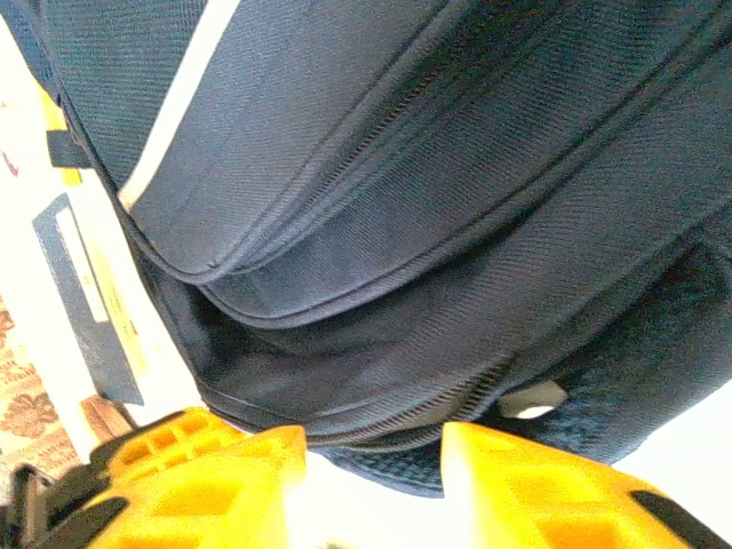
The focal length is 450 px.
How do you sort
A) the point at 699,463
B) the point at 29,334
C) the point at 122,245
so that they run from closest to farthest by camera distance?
1. the point at 699,463
2. the point at 122,245
3. the point at 29,334

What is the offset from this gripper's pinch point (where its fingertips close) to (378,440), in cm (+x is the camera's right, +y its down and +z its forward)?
(0.1, 1.5, 4.1)

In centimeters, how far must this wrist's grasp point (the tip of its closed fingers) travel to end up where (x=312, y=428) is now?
5.2

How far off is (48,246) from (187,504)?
467 mm

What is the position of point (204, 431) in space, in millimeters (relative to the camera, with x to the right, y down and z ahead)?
(-69, 66, 185)

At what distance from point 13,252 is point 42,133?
243 mm

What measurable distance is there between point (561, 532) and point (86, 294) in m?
0.444

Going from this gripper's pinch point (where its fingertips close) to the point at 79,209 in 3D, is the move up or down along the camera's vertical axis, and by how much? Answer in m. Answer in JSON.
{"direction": "up", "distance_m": 0.088}

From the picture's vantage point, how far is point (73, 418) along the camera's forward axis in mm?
571

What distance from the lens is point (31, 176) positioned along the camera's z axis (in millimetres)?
408

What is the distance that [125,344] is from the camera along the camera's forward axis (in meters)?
0.380

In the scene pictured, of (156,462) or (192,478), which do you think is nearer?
(192,478)

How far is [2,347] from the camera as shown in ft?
2.161

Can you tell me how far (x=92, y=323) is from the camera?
41.3 cm

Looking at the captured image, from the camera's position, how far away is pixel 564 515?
0.059 meters

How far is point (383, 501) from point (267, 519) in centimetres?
18.5

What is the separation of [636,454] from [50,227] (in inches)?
18.86

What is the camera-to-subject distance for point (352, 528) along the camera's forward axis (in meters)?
0.250

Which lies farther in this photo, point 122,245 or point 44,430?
point 44,430

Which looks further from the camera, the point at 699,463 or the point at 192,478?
the point at 699,463

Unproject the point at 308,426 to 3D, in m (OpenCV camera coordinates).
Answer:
(-0.019, 0.048, 0.141)

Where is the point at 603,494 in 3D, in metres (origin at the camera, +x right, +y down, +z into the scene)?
(0.033, 0.031, 0.062)

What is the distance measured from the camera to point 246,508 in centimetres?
6.1

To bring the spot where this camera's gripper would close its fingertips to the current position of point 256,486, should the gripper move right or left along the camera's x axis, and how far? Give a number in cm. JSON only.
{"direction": "left", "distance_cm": 1.8}

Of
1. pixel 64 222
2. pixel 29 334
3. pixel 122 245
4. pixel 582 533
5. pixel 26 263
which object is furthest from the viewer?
pixel 29 334

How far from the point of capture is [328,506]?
0.846ft

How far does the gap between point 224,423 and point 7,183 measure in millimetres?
448
